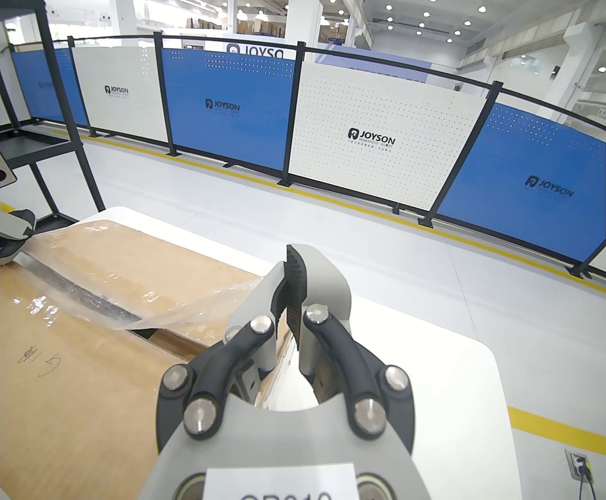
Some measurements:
For the spot at pixel <542, 231> versus the spot at pixel <75, 369>, the deeper object is the spot at pixel <542, 231>.
The straight-line distance between the spot at pixel <484, 354> and the spot at pixel <238, 82> is 2.55 m.
The distance between the lens and the spot at pixel <238, 82> is 2.00 m.
